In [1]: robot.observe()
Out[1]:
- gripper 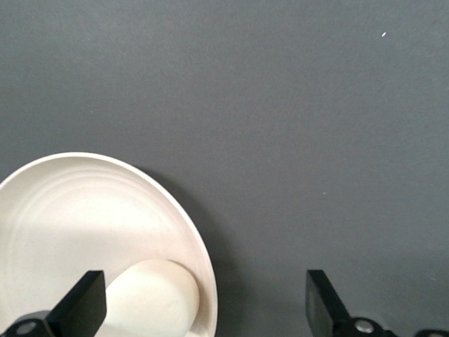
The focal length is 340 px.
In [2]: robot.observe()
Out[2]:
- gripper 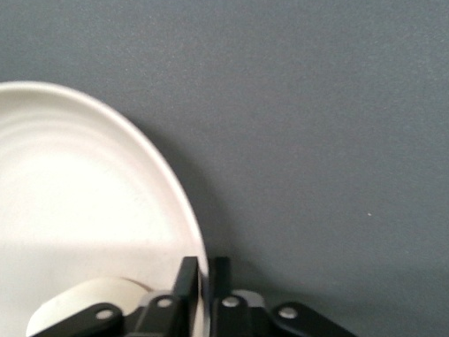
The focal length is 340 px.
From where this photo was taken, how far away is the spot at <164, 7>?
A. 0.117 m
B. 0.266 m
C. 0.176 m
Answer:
C.
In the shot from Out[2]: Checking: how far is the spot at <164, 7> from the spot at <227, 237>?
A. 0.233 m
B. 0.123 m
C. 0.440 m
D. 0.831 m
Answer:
B.
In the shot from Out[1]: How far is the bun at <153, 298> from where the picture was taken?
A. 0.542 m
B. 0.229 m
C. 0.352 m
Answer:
B.
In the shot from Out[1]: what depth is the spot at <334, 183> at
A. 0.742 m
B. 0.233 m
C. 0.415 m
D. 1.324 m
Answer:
B.
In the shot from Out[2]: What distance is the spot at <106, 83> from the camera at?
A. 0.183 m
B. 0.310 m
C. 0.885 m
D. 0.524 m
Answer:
A.
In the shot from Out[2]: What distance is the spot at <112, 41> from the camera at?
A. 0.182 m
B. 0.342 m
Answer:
A.
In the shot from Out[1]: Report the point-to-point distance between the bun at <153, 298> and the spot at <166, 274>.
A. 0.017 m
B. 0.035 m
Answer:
A.
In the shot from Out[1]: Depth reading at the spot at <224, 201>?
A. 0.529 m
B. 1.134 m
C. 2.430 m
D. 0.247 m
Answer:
D.
